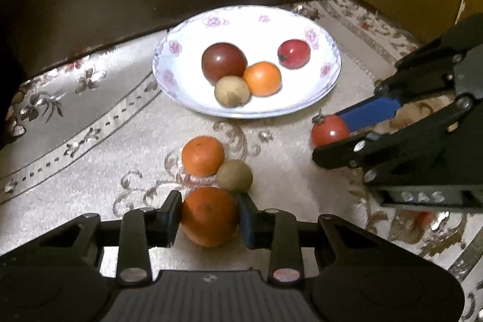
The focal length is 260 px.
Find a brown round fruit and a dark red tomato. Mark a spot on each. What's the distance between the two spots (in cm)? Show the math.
Brown round fruit: at (232, 91), depth ≈ 20.5 cm
Dark red tomato: at (224, 61), depth ≈ 21.4 cm
Offset in the image plane ≈ 2.8 cm
Depth offset = 21.4 - 20.5 = 0.9 cm
Distance = √(offset in the image plane² + depth offset²) = √(2.8² + 0.9²) = 2.9 cm
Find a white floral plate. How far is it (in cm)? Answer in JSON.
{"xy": [326, 83], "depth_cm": 19.7}
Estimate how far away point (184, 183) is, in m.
0.190
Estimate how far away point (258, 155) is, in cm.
19.9
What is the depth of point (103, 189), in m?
0.191
